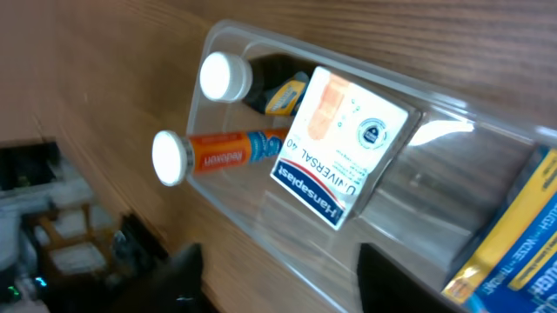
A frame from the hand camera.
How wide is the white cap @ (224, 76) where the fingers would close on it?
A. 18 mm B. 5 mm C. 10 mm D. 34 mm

D

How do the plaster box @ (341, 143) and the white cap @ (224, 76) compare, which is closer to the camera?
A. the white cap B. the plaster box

A

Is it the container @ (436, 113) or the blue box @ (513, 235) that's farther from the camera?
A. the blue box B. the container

B

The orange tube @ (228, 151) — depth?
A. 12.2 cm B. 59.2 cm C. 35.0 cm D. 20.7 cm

D

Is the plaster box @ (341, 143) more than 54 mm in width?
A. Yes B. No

A

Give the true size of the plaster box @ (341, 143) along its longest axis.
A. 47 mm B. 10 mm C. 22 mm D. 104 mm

D

